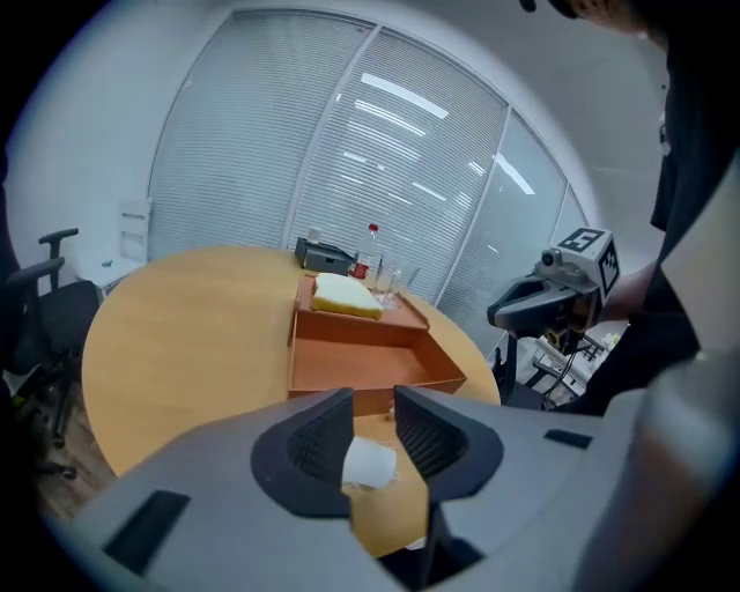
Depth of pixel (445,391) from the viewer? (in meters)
Approximately 0.227 meters.

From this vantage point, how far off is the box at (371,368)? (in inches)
The box at (371,368) sits about 10.5 inches away.

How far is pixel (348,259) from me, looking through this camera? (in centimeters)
I'd estimate 73.5 centimeters.

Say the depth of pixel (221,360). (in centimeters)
The camera is 17.5 centimeters from pixel (221,360).

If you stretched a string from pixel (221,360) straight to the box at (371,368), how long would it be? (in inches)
It's about 8.5 inches.

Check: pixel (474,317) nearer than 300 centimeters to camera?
yes

